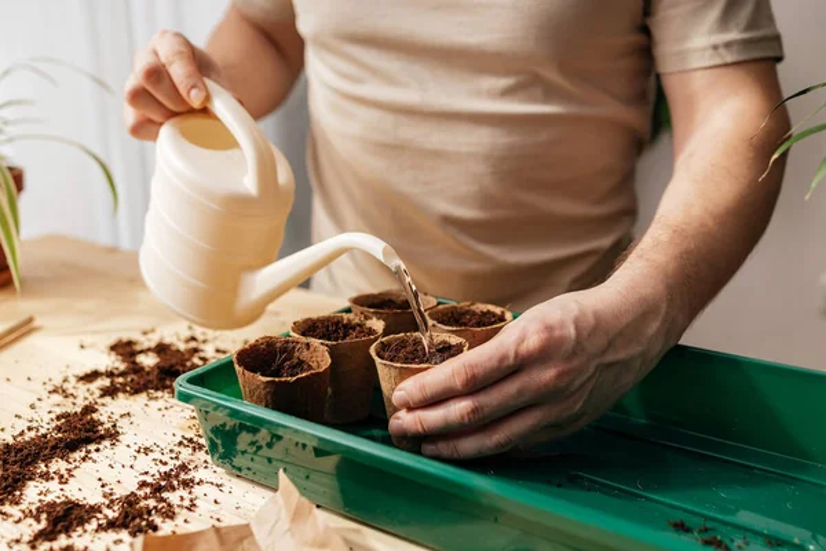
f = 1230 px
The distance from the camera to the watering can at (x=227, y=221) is 1038 mm.
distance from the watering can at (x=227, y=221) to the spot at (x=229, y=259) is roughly 37 mm
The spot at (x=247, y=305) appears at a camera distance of 1080 mm.
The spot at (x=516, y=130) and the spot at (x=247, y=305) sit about 370 mm from each other.
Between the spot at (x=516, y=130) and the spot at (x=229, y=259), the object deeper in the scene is the spot at (x=516, y=130).
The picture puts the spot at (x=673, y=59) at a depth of 1200 mm.
